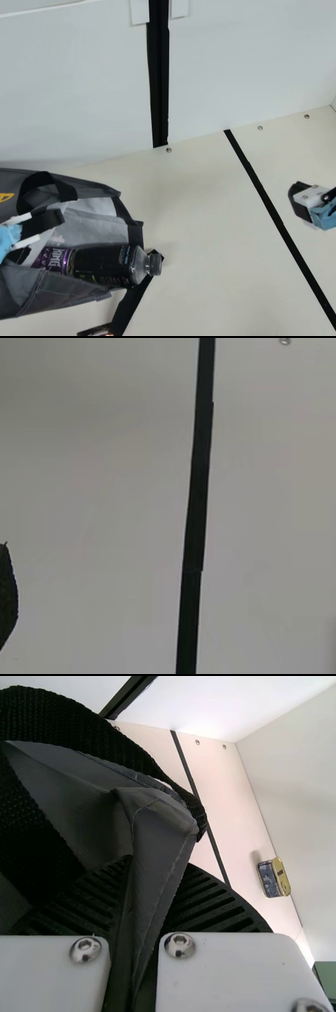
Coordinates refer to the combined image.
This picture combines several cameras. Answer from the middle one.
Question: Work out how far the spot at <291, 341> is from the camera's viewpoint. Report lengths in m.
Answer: 0.54 metres

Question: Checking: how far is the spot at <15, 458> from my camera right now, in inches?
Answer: 18 inches

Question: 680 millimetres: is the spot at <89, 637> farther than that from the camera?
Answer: no

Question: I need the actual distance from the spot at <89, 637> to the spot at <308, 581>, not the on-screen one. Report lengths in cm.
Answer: 21 centimetres

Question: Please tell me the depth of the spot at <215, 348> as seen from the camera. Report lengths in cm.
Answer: 52 centimetres

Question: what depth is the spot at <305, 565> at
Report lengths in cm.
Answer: 46 centimetres

